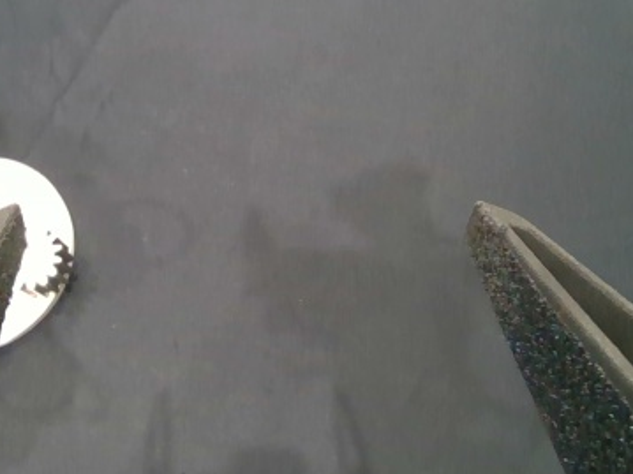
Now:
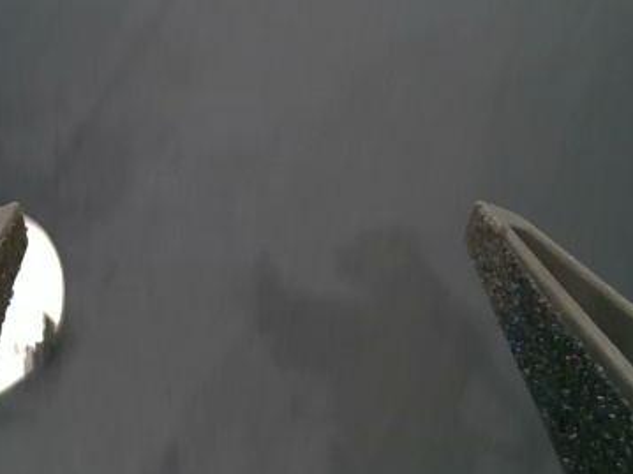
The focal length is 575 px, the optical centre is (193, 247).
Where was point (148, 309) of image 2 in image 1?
[155, 251]
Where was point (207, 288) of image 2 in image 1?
[219, 228]
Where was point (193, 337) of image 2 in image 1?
[203, 282]
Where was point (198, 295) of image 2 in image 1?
[209, 236]
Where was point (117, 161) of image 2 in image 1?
[119, 86]
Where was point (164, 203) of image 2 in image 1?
[172, 134]
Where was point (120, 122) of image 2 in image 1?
[123, 42]
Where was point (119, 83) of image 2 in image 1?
out of view
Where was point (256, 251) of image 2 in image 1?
[274, 188]
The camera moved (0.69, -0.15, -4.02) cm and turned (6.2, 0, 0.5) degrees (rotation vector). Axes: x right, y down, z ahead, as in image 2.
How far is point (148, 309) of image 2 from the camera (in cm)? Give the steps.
Match in image 1: (155, 251)
Lens distortion: small
Corrected for the turn = (155, 251) rotated by (-6.2, 0, -0.5) degrees = (155, 314)
Shift in x = 155 - 148 = 7 px, too small to triangulate
Depth ≈ 42.3 cm
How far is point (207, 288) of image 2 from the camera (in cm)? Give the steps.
Match in image 1: (219, 228)
Lens distortion: small
Corrected for the turn = (219, 228) rotated by (-6.2, 0, -0.5) degrees = (219, 290)
Shift in x = 219 - 207 = 12 px
Pixels from centre = 219 - 193 = 26 px
Depth = (focal length * move right - pixels from centre * move ahead) / shift = (575 * 0.69 - 26 * (-4.02)) / 12 = (396.75 - (-104.52)) / 12 = 501.27 / 12 = 41.8 cm
